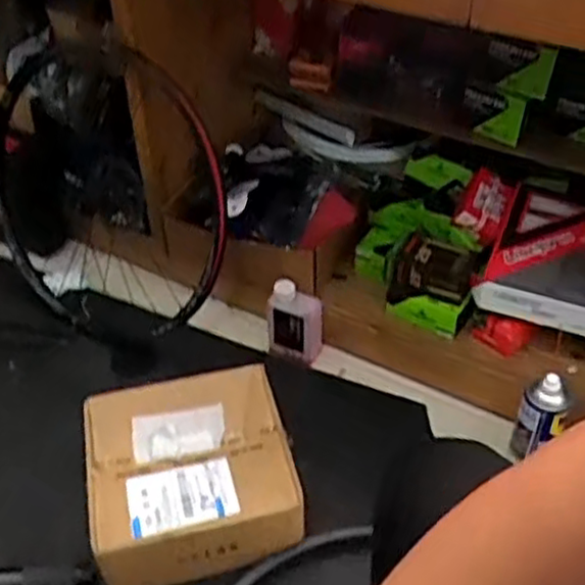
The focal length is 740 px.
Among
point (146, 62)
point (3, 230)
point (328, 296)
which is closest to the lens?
point (146, 62)

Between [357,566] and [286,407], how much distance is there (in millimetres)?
339

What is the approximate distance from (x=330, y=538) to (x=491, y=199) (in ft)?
1.992

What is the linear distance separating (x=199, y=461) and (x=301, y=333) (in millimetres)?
324

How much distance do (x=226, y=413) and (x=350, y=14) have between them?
0.635m

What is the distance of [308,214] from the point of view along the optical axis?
1.258m

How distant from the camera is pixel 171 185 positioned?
1300 mm

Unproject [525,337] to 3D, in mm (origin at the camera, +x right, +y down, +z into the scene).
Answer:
(378, 73, 1197)

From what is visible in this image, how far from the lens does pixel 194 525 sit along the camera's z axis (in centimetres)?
97.4

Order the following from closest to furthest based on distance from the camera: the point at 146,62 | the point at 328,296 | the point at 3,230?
the point at 146,62 → the point at 328,296 → the point at 3,230

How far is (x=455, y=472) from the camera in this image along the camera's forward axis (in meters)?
1.190

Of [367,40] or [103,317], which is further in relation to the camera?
[103,317]

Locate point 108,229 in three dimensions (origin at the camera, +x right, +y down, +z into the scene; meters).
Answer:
(-0.355, -0.122, 1.459)

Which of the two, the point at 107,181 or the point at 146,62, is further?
the point at 107,181

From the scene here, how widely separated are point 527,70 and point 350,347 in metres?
0.545

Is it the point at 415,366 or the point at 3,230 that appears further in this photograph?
the point at 3,230

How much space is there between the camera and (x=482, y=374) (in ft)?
3.994

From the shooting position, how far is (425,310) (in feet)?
4.057

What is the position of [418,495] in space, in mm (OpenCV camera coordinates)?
(206, 334, 1209)

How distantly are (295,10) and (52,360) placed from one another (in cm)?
77.1

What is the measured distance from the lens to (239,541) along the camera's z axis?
39.11 inches

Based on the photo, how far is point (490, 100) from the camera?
119.4 centimetres

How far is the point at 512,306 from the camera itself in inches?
46.24
